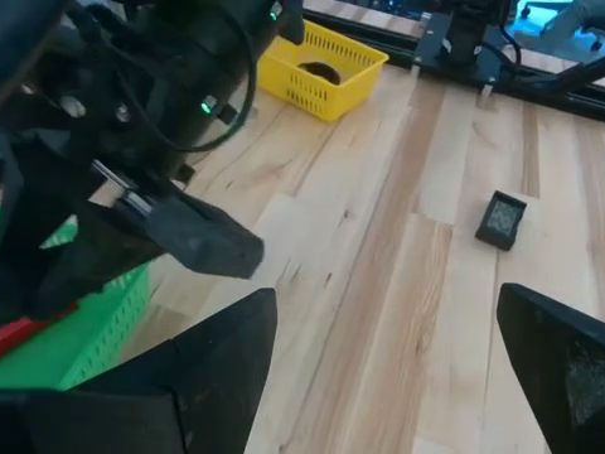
if the hand moves 0.22 m straight ahead, does it still fall short of the red block at pixel (6, 339)
Yes or no?
no
The gripper needs to line up with the red block at pixel (6, 339); what side-to-side move does that take (metres)?
left 0.236 m
How much should the hand move up or down, in its own frame, to line up with the red block at pixel (6, 339) (metres)?
down 0.100 m
